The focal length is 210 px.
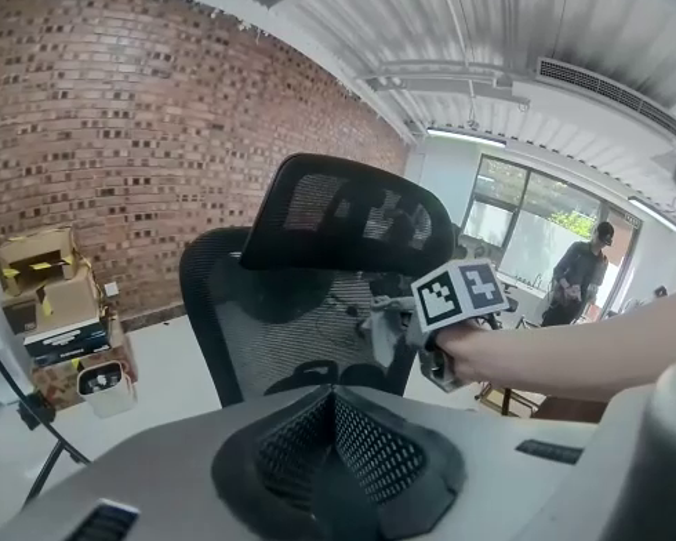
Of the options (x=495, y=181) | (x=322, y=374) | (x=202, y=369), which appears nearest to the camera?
(x=322, y=374)

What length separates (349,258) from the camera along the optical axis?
0.254 m

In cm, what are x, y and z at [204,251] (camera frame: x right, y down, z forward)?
(-14.6, -2.1, 20.5)

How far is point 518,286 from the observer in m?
2.330

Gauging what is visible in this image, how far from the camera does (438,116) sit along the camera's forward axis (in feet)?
6.973

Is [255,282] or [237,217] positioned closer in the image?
[255,282]

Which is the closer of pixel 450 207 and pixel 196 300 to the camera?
pixel 196 300

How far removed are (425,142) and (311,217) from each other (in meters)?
3.298

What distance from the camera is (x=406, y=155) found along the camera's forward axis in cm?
269.5

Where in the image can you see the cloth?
[385, 327]

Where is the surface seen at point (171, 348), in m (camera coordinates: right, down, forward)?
(-0.935, 0.435, 0.943)

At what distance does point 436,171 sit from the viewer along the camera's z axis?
2.661m

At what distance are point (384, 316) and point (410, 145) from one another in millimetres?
3186

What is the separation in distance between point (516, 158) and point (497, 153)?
27.9cm

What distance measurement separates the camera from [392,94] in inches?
66.66

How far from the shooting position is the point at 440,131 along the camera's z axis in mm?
2235

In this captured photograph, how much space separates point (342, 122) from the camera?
163.7 centimetres

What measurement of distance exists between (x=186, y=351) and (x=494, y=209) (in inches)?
140.96
